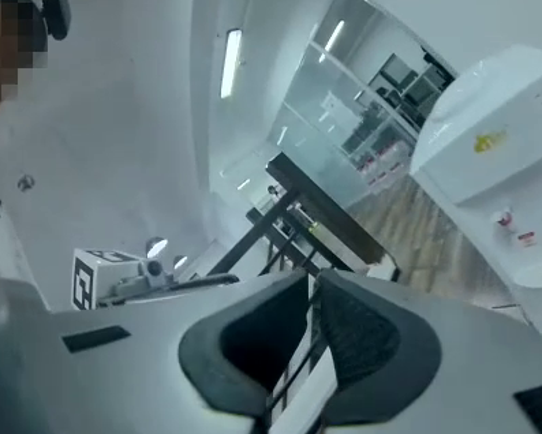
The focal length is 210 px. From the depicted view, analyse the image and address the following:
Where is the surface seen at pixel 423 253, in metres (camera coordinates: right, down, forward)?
(1.058, 0.307, 1.240)

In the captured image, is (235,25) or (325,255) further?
(235,25)

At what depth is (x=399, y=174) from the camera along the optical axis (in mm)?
2619

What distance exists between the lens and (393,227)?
189.2 centimetres

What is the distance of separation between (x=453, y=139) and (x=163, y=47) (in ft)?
6.639

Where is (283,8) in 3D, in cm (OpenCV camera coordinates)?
(1.8, -285.4, 200.0)

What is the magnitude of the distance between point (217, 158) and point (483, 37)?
427.9cm

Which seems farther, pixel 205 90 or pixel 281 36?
pixel 281 36

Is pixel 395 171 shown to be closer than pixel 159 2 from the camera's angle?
No

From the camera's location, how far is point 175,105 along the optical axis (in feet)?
6.034

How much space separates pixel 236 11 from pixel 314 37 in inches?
44.03

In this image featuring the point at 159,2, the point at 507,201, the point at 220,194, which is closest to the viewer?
the point at 507,201

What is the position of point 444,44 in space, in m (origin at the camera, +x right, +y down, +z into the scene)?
(0.487, -0.485, 0.326)

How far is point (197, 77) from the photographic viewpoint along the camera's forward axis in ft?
4.605

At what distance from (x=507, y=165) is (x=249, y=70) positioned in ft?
12.824

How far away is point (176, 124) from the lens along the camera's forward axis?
84.12 inches

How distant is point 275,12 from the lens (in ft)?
6.960

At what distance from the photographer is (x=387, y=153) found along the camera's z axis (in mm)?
2543

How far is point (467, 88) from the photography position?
201 mm

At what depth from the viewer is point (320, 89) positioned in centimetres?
270.6

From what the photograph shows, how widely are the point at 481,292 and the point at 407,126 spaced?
2281mm

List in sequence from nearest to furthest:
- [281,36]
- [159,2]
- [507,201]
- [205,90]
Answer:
[507,201]
[159,2]
[205,90]
[281,36]

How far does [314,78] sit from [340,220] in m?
2.409
